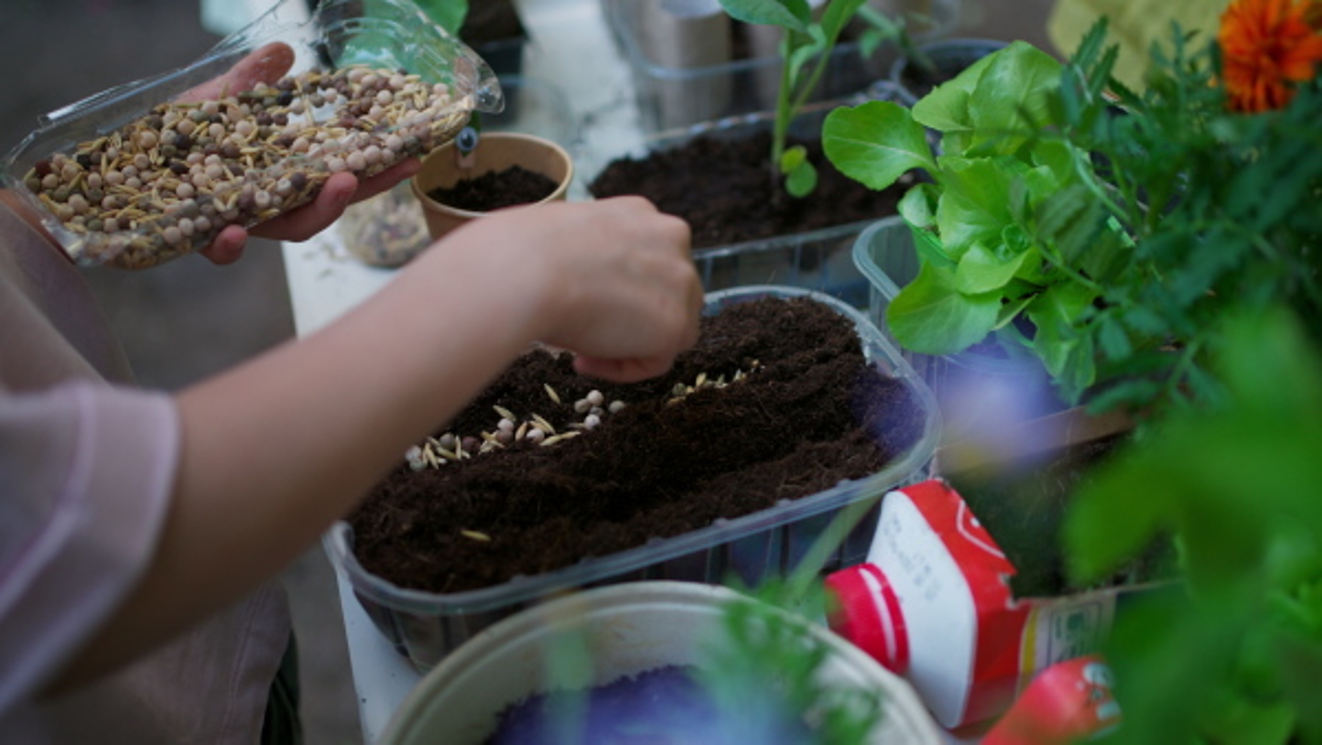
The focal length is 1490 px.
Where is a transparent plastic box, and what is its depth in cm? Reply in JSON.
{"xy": [659, 556], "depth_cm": 47.5}
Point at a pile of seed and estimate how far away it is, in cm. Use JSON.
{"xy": [236, 159], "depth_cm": 58.6}
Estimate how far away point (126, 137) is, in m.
0.595
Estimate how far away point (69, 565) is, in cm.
35.5
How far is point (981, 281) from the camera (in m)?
0.497
